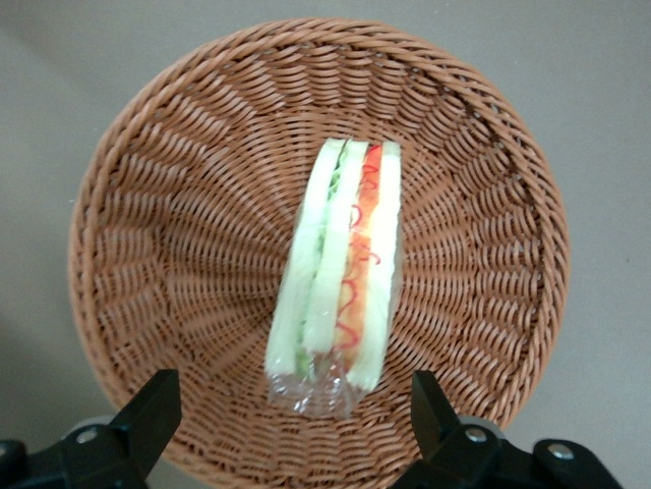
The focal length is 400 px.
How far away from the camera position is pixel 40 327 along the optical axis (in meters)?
0.29

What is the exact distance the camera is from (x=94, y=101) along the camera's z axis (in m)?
0.27

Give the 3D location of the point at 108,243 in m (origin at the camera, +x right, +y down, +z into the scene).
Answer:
(-0.134, -0.004, 0.239)

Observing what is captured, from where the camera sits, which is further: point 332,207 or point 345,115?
point 345,115

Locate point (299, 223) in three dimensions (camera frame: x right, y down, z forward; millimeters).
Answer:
(-15, -13, 204)

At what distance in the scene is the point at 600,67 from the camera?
27.1 centimetres

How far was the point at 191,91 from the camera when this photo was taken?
0.730 ft

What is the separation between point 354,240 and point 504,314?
12.8cm

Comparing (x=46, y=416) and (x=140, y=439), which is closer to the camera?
(x=140, y=439)

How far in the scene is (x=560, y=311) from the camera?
23.0 cm

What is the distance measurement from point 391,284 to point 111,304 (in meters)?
0.18

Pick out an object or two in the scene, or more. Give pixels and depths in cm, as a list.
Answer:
- sandwich (336,269): 18.2 cm

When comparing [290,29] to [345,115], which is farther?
[345,115]

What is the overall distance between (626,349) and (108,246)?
37.4cm

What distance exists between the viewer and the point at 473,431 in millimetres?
104

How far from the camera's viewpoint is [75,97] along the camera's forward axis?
269 millimetres

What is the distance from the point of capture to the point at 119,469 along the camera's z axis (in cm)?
8.5

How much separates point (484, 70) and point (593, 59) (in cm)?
7.5
